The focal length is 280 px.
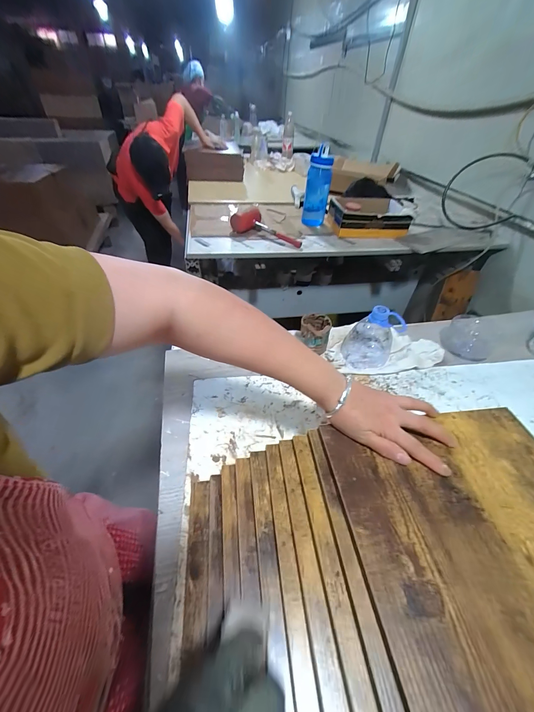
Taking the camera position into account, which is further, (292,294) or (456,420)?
(292,294)

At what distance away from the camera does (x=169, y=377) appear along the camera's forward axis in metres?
0.567

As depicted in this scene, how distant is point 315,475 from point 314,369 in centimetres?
12.4

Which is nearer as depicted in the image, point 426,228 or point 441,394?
point 441,394

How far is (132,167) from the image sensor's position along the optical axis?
5.518ft

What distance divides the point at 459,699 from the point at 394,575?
74 mm

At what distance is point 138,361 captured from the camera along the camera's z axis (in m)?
1.678

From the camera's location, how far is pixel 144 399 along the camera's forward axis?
1.617 metres

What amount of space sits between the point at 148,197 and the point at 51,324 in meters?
2.069

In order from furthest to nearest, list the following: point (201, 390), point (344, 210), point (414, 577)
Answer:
point (344, 210) > point (201, 390) > point (414, 577)

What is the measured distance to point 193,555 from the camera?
345 millimetres

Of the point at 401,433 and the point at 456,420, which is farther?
the point at 456,420

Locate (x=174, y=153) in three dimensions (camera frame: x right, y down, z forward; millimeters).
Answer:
(-614, -1345, 1874)

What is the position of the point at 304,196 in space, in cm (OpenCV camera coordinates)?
(20.2, -86.8, 153.9)

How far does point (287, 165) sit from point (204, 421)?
7.736 ft

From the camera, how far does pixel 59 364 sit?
0.677 ft

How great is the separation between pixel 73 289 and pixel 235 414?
0.359 metres

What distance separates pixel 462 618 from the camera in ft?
0.760

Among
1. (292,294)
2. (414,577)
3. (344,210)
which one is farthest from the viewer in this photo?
(292,294)

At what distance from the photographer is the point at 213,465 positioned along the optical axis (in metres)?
0.438

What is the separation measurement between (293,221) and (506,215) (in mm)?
906

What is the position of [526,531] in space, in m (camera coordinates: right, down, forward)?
(0.259, 0.175, 0.282)

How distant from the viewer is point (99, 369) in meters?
1.564
